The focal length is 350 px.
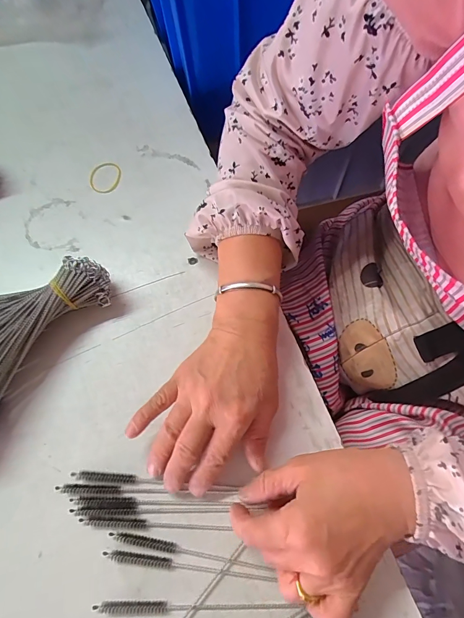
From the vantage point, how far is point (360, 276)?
36.6cm

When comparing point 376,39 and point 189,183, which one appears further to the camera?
point 189,183

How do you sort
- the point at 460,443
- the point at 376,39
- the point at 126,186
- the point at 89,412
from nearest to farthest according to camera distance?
the point at 376,39, the point at 460,443, the point at 89,412, the point at 126,186

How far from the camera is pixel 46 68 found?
0.498 meters

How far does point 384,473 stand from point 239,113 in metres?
0.299

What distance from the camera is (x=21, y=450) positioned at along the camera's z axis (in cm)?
30.4

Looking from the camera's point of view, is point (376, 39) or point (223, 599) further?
point (223, 599)

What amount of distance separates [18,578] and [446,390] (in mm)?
388

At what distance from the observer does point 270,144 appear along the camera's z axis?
0.940ft

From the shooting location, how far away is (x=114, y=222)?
15.32 inches

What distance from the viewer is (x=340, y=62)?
22.7 centimetres

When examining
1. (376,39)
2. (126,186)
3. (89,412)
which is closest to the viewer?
(376,39)

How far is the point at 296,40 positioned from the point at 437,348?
0.891 feet

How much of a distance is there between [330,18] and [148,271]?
25.4 centimetres

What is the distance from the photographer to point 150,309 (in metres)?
0.352

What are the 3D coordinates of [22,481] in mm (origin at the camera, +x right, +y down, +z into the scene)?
(-179, 148, 294)

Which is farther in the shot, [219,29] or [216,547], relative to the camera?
[219,29]

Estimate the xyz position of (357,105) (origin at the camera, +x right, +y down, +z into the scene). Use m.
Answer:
(0.094, -0.151, 0.258)

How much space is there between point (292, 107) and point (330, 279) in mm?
179

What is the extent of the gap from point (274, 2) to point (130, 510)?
547 millimetres

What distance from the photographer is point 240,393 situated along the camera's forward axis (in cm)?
26.1

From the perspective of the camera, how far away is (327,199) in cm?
77.5

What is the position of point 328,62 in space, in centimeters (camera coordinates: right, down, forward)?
(6.5, -16.5, 23.2)
